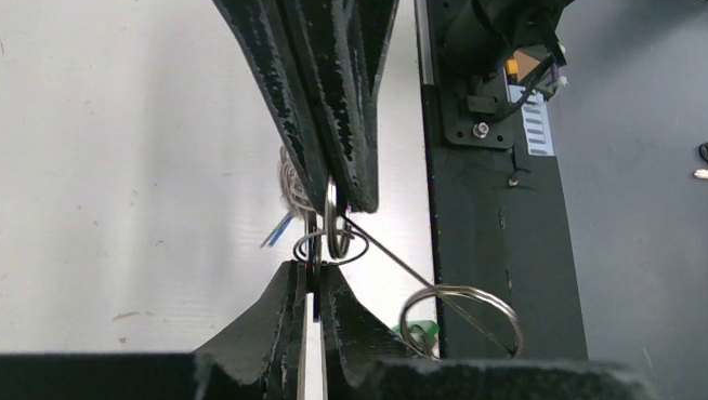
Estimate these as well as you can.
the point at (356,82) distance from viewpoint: 9.9cm
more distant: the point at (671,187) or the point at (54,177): The point at (671,187)
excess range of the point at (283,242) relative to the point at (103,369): 32.8cm
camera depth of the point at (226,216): 35.3cm
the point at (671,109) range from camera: 52.1cm
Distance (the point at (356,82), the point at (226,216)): 27.4cm
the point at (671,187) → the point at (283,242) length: 39.4cm
